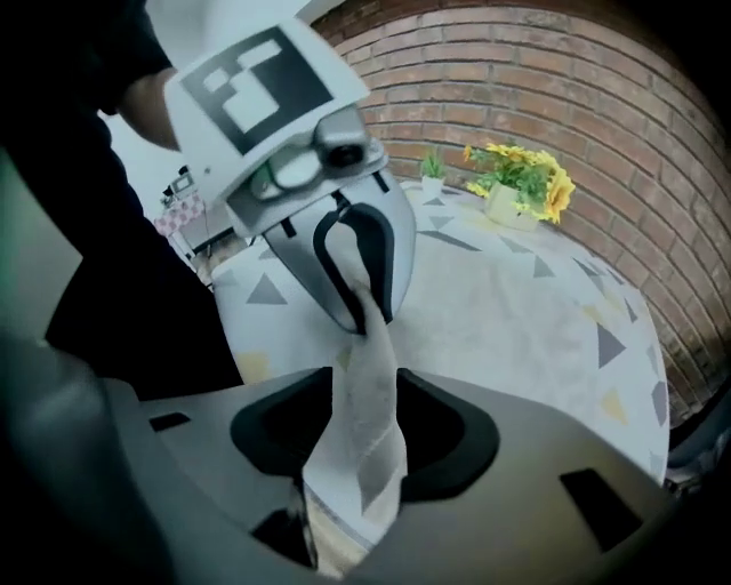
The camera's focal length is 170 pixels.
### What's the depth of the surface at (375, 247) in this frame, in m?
0.129 m or so.

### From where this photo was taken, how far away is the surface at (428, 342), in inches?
The surface at (428, 342) sits about 5.8 in away.

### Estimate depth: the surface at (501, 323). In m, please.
Its depth is about 0.153 m.

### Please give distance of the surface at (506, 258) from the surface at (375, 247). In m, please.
~0.234 m

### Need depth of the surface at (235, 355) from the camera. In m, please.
About 0.143 m from the camera.

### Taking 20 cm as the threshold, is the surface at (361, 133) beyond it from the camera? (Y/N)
N.

